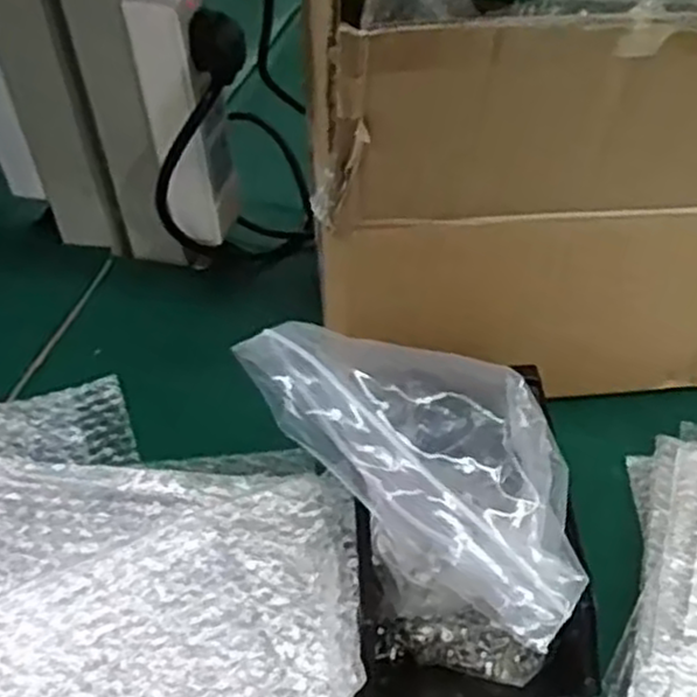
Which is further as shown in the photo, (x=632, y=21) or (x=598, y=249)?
(x=598, y=249)

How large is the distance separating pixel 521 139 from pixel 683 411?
10.00 inches

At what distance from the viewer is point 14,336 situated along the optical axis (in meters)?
0.634

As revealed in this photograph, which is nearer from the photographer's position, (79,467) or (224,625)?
(224,625)

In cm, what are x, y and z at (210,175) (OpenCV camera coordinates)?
(-8.9, -11.5, 55.8)

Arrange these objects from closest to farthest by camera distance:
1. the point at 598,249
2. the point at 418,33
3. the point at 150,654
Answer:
the point at 418,33 → the point at 150,654 → the point at 598,249

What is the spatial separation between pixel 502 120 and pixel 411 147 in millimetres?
41

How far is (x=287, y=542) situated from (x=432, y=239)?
0.556 ft

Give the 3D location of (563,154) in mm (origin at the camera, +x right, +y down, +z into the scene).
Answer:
(101, -91, 373)

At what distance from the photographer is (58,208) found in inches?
24.43

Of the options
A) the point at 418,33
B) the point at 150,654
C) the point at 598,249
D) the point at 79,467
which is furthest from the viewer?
the point at 79,467

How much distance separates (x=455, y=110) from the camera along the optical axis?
1.127ft

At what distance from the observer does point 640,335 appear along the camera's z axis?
0.489 meters

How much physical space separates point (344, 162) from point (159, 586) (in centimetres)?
22.3

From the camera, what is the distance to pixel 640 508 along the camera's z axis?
45.3 cm

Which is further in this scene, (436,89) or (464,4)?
(464,4)

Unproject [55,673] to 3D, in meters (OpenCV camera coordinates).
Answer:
(-0.131, 0.147, 0.387)

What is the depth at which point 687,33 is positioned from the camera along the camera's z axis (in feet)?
1.065

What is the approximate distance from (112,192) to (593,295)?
344mm

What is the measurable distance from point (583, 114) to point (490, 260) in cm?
9.9

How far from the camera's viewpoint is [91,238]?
0.628 m

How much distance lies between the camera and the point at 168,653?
39.1 centimetres

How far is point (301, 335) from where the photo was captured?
375 mm
